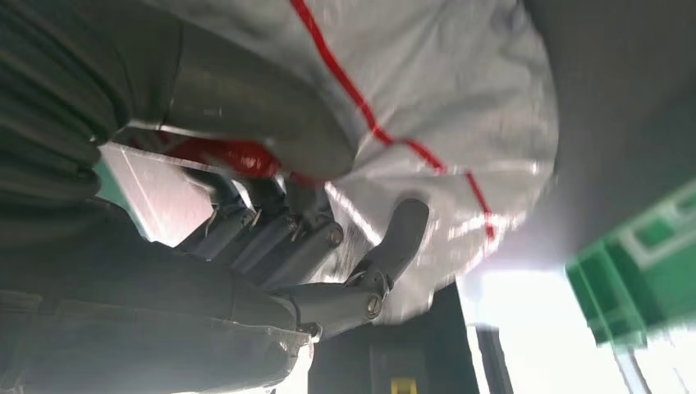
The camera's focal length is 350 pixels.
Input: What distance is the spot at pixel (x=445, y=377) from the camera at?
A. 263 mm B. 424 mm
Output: A
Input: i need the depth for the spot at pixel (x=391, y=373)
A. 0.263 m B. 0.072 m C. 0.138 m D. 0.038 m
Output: A
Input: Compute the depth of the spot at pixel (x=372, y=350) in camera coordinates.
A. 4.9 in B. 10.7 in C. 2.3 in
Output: B
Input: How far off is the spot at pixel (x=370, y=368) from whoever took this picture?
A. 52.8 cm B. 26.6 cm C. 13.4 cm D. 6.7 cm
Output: B
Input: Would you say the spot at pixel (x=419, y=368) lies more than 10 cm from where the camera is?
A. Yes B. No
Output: A
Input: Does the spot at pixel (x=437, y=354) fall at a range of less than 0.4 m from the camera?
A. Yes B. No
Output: A
